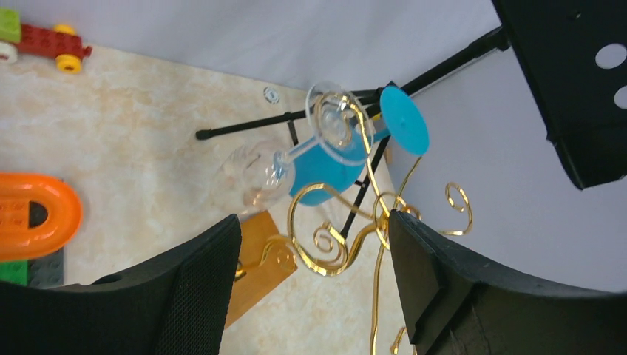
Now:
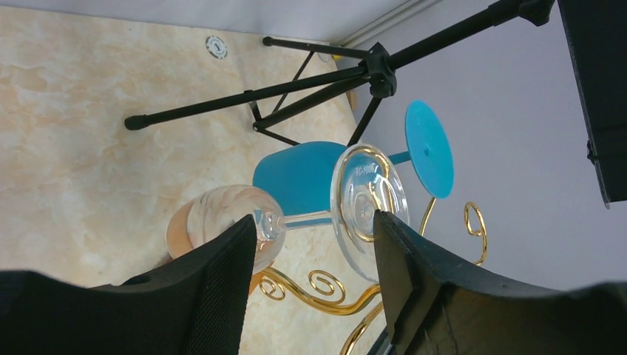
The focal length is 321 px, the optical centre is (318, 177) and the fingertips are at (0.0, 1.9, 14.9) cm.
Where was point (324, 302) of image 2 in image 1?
[325, 263]
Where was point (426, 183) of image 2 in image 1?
[405, 146]
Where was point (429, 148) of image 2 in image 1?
[405, 121]
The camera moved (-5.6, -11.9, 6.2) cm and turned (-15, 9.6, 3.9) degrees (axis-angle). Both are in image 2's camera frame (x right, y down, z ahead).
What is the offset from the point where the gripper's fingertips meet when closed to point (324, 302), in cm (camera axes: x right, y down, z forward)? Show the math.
Match in image 1: (325, 263)
Lens distortion: small
Without the rotation = (325, 263) rotated by (15, -9.6, -3.9) degrees = (274, 178)
Disparity in y = 178 − 302 = -124 px
Pixels from centre = 178 − 177 = 1 px
Depth = (focal length × move down − pixels from centre × move ahead) ÷ disparity = (321 × (-11.9) − 1 × 6.2) ÷ (-124) = (-3819.9 − 6.2) ÷ (-124) = -3826.1 ÷ (-124) = 30.9 cm
Right of the camera = (x − centre x) × depth ÷ focal length = (324 − 318) × 30.9 ÷ 321 = 0.6 cm
Down from the camera = (y − centre y) × depth ÷ focal length = (302 − 177) × 30.9 ÷ 321 = 12.0 cm
Offset = (right, down, depth) − fingertips = (0.6, 12.0, 30.9) − (0.0, 1.9, 14.9) = (0.6, 10.1, 16.0) cm
If I closed now, would that point be between the fingertips? no
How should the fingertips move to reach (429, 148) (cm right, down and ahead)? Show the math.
Match in image 1: (405, 121)
Lens distortion: small
Without the rotation = (405, 121) rotated by (15, -9.6, -3.9) degrees = (347, 27)
Disparity in y = 27 − 148 = -121 px
Pixels from centre = 27 − 177 = -150 px
Depth = (focal length × move down − pixels from centre × move ahead) ÷ disparity = (321 × (-11.9) − (-150) × 6.2) ÷ (-121) = (-3819.9 − (-930)) ÷ (-121) = -2889.9 ÷ (-121) = 23.9 cm
Right of the camera = (x − centre x) × depth ÷ focal length = (429 − 318) × 23.9 ÷ 321 = 8.3 cm
Down from the camera = (y − centre y) × depth ÷ focal length = (148 − 177) × 23.9 ÷ 321 = -2.2 cm
Offset = (right, down, depth) − fingertips = (8.3, -2.2, 23.9) − (0.0, 1.9, 14.9) = (8.3, -4.1, 9.0) cm
If I closed now, would that point be between the fingertips? no
